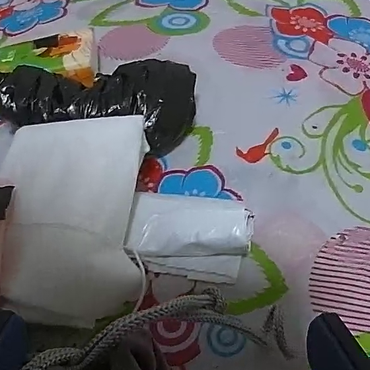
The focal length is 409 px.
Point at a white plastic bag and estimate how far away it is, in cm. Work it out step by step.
Location: (193, 235)
Edges: (181, 277), (197, 197)
Size in the image = √((197 - 181)² + (277 - 197)²) = 82 px
True size ≈ 3.2 cm
Depth = focal length · true size / size in the image = 409 · 3.2 / 82 = 16.0 cm
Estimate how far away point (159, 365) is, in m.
0.12
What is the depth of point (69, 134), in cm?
17.0
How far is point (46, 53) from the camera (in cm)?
23.5
